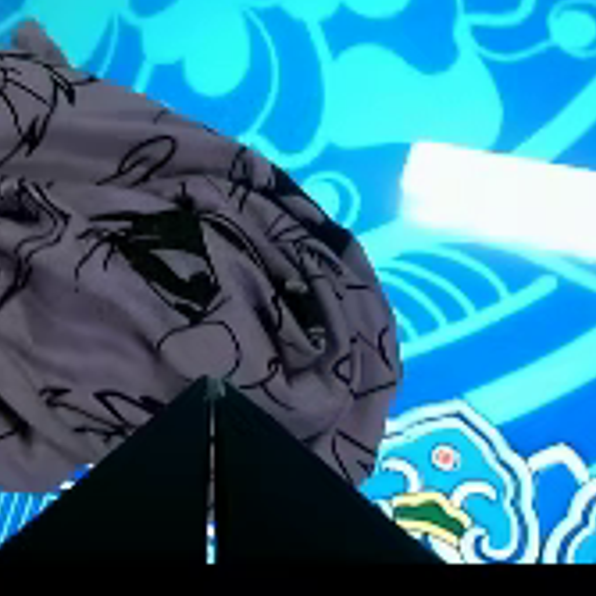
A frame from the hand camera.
Q1. Please tell me the depth of pixel [497, 497] as seen from the camera.
A1. That's 40.8 centimeters.

Q2. How far back from the lens is pixel [333, 208]?
A2. 45.8 centimeters or so.

Q3. Less than 100 centimeters from the camera: is that where pixel [165, 87] is?
A3. yes

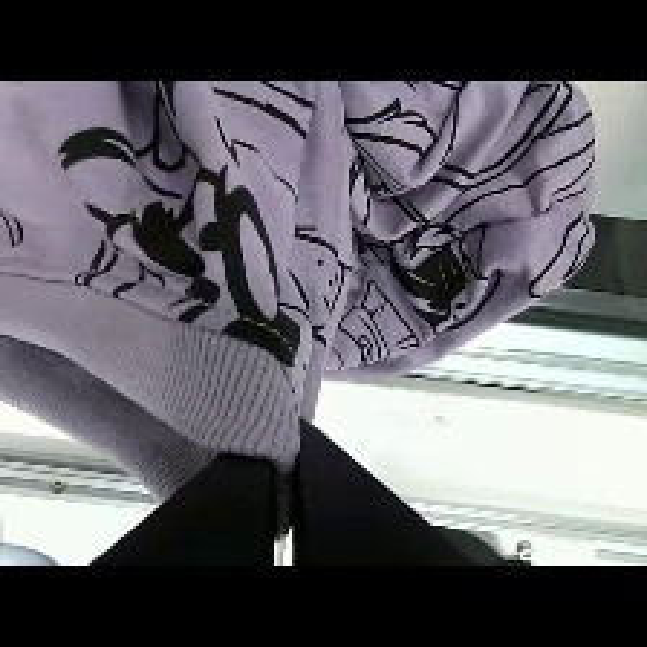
Q4. Please tell me the depth of pixel [619, 304] as seen from the camera.
A4. That's 42.5 centimeters.

Q5. How far back from the lens is pixel [452, 411]?
A5. 46.7 centimeters or so.

Q6. Less than 25 centimeters from the camera: is that where pixel [547, 385] is?
A6. no

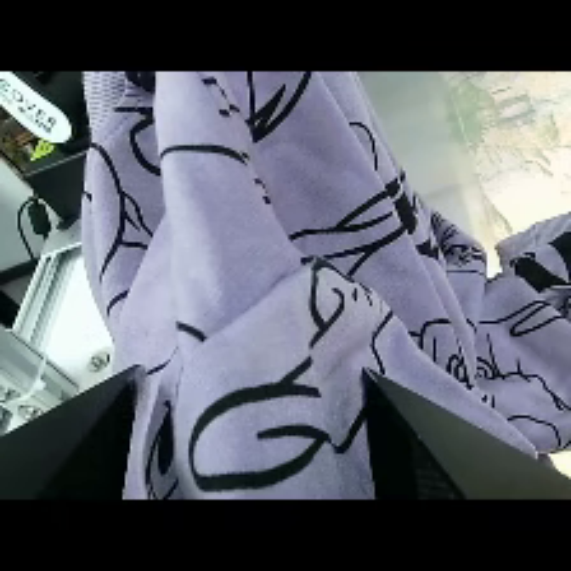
Q7. Please tell me the depth of pixel [475, 138] as seen from the camera.
A7. That's 47.7 centimeters.

Q8. How far back from the lens is pixel [536, 202]?
A8. 40.7 centimeters or so.

Q9. Less than 100 centimeters from the camera: is that where pixel [439, 115] is?
A9. yes

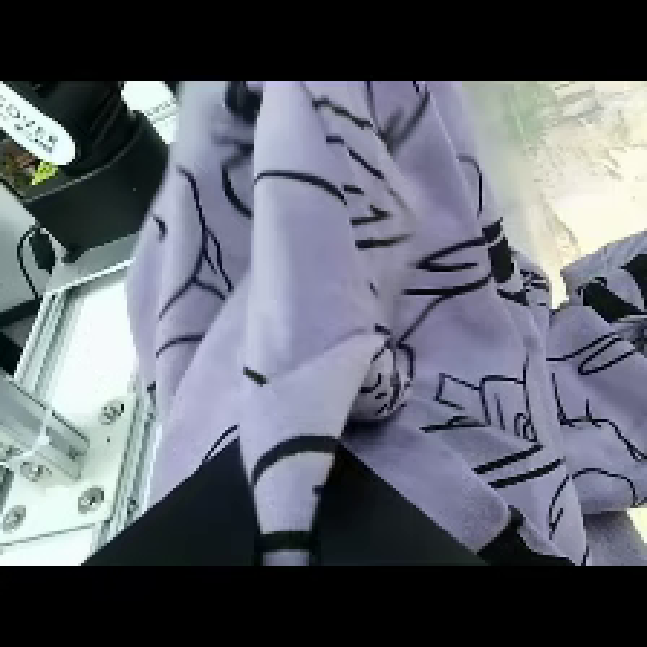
Q10. Please tell me the depth of pixel [70, 342] as seen from the camera.
A10. That's 62.5 centimeters.

Q11. How far back from the lens is pixel [122, 463]?
A11. 48.1 centimeters or so.

Q12. Less than 70 centimeters from the camera: is that where pixel [605, 304] is?
A12. yes

